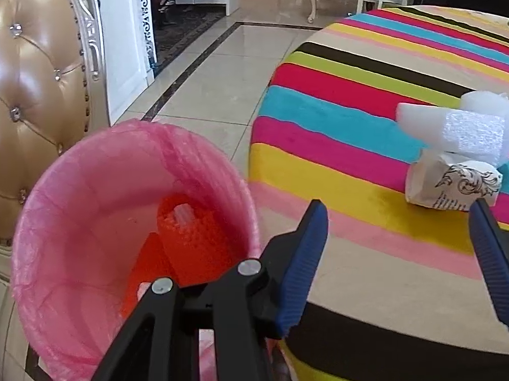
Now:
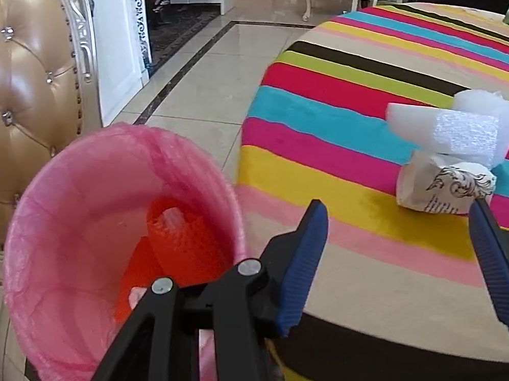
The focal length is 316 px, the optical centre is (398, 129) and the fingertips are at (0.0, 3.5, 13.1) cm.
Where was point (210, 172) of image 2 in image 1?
[224, 169]
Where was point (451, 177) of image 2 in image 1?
[459, 174]
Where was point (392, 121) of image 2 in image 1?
[402, 120]
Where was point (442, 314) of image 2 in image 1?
[450, 307]
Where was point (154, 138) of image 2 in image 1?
[167, 135]
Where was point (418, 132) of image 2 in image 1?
[428, 131]
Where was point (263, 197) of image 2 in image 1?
[275, 193]
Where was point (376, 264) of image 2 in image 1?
[385, 258]
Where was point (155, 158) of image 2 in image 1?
[167, 155]
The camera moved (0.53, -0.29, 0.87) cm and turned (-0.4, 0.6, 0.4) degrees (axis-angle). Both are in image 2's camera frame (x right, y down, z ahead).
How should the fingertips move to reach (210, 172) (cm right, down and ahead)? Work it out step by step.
Same point in image 1: (224, 169)
Lens distortion: too large to triangulate
Depth by eye ≈ 21.5 cm
Right of the camera ≈ -14.8 cm
Down from the camera ≈ 3.4 cm
Offset = (right, down, depth) − fingertips = (-14.8, 3.4, 21.5) − (0.0, 3.5, 13.1) = (-14.8, -0.1, 8.4) cm
Is that point where the fingertips would close? no
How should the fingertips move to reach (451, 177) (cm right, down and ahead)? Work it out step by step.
Same point in image 1: (459, 174)
Lens distortion: small
Corrected for the turn = (459, 174) rotated by (0.4, -0.6, -0.4) degrees = (456, 171)
Parallax in y = 171 − 177 = -6 px, too small to triangulate
Depth by eye ≈ 23.8 cm
Right of the camera = (x − centre x) × depth / focal length = (451 − 398) × 23.8 / 316 = 4.0 cm
Down from the camera = (y − centre y) × depth / focal length = (177 − 129) × 23.8 / 316 = 3.6 cm
Offset = (right, down, depth) − fingertips = (4.0, 3.6, 23.8) − (0.0, 3.5, 13.1) = (4.0, 0.1, 10.7) cm
Is that point where the fingertips would close? no
